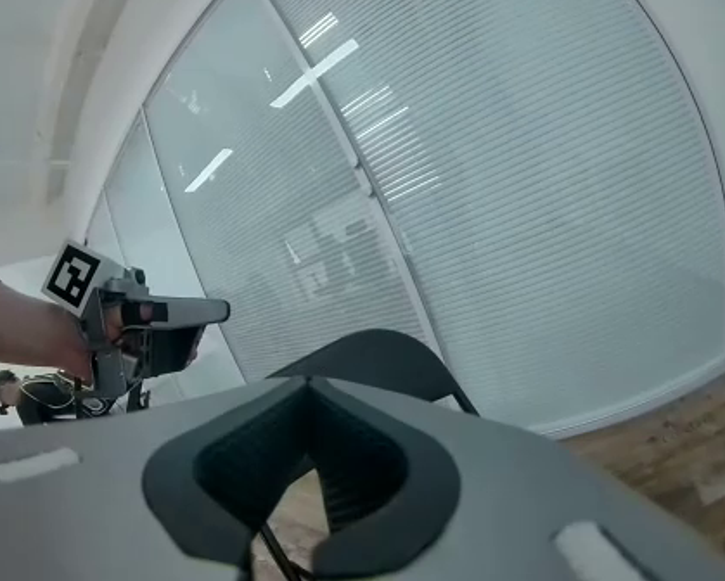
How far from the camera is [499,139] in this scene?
2.143 ft

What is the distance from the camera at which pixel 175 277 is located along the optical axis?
1429mm

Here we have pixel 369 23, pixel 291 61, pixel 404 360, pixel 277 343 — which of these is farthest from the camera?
pixel 277 343

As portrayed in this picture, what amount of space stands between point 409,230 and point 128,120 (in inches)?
80.58

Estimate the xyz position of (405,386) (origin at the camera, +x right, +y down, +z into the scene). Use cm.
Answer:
(8.5, 18.6, 50.6)

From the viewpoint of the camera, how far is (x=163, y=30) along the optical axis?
0.82 m

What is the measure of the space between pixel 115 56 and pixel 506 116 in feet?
9.10

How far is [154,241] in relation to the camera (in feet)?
4.64

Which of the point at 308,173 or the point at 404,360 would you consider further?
the point at 308,173

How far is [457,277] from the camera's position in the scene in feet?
2.76

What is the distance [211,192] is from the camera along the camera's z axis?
1087 millimetres

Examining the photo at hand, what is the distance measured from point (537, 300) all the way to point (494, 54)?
0.75 meters

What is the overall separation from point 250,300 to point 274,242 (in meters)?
0.35

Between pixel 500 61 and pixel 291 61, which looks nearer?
pixel 500 61

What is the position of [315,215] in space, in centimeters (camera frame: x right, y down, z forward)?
(-17.2, -28.2, 93.9)

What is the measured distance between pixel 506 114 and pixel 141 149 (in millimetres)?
2044

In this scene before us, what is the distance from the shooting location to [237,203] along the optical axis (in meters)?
1.05

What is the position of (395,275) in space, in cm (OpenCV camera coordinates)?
(11.5, -5.0, 91.3)

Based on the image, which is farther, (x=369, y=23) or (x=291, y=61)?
(x=291, y=61)

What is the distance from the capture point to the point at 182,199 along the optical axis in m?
1.18

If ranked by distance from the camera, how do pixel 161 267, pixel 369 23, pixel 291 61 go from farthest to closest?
pixel 161 267 → pixel 291 61 → pixel 369 23

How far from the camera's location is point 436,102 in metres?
0.67

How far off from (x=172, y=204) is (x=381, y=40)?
4.564ft
